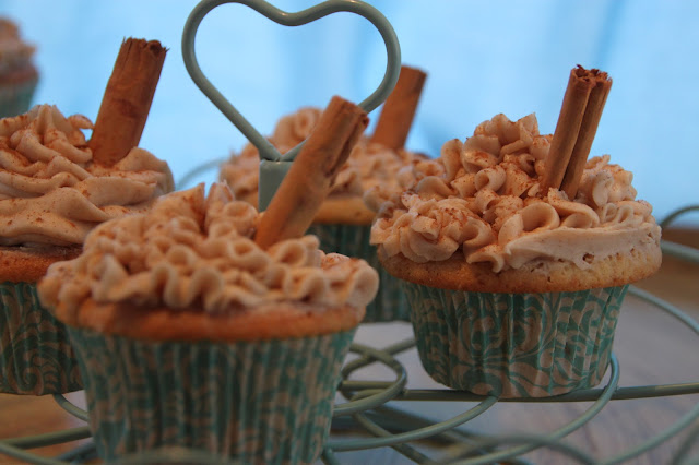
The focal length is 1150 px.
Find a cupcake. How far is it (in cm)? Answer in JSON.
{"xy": [516, 263], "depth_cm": 28.3}
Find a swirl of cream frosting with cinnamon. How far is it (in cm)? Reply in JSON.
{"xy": [203, 262], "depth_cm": 23.8}
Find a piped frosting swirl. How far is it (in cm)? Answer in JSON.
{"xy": [511, 206], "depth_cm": 29.0}
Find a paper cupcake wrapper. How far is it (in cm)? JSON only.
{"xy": [516, 338], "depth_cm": 29.9}
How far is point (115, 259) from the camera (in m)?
0.238
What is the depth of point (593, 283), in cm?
28.7
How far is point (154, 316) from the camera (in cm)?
23.4
